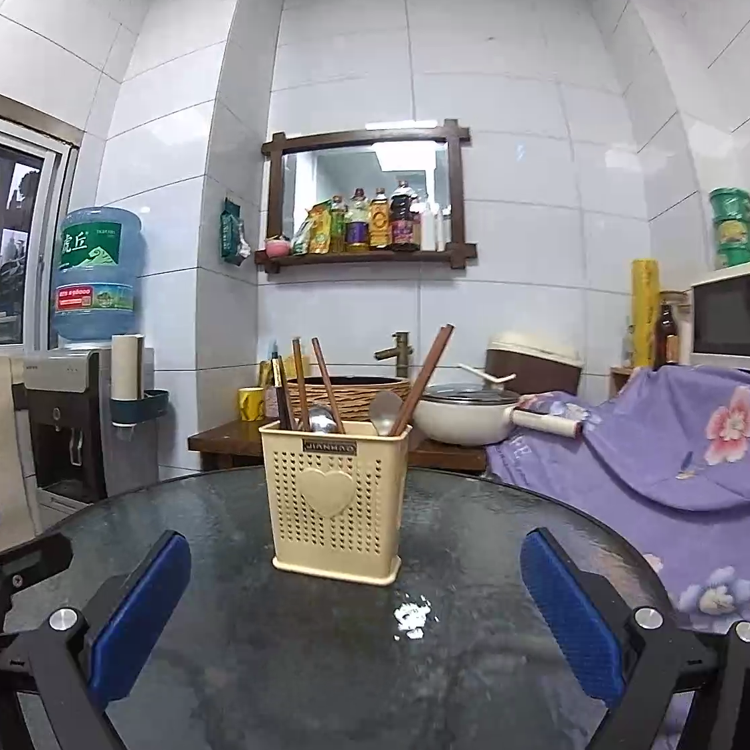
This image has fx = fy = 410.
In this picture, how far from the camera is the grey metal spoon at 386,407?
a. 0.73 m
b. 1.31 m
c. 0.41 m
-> c
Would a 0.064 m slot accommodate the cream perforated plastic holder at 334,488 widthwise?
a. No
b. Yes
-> a
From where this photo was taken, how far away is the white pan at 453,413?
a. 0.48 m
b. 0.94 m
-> b
